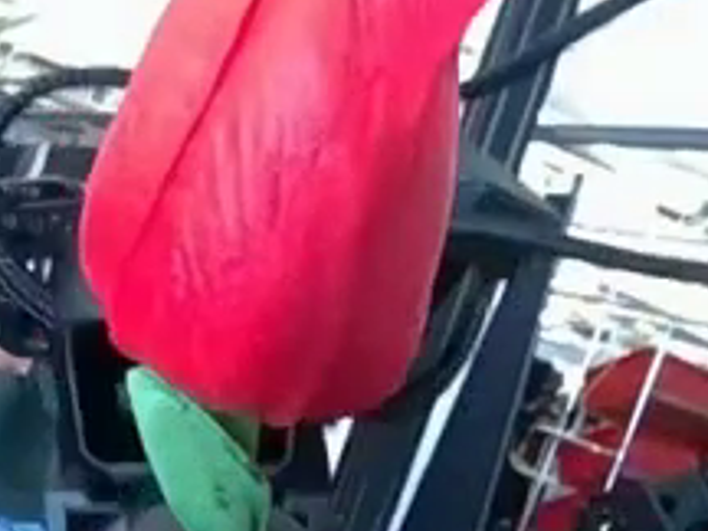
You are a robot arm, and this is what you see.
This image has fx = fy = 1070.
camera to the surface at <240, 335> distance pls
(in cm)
Approx. 8.5 centimeters

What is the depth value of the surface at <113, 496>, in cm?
Approx. 21.0 centimeters

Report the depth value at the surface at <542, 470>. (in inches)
Approx. 206.5 inches

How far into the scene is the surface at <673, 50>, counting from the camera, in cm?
Approx. 440.8 centimeters

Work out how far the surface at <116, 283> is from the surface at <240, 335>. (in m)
Approx. 0.012 meters

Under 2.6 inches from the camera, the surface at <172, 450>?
No

